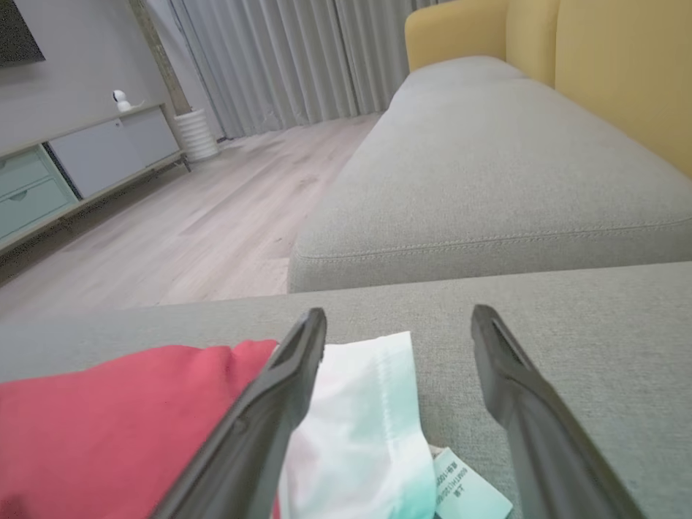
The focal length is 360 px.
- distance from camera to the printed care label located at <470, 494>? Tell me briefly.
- The depth of the printed care label located at <470, 494> is 13 cm.
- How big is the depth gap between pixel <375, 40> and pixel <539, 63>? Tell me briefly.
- The additional distance from the camera to pixel <375, 40>, beyond pixel <539, 63>, is 183 cm.
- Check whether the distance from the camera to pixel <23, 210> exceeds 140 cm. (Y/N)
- Y
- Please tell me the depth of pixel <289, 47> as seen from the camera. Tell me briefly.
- Pixel <289, 47> sits 329 cm from the camera.
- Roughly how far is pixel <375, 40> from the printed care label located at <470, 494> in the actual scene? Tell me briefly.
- The distance from pixel <375, 40> to the printed care label located at <470, 494> is 351 cm.
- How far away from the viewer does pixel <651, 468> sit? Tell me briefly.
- Pixel <651, 468> has a depth from the camera of 12 cm.
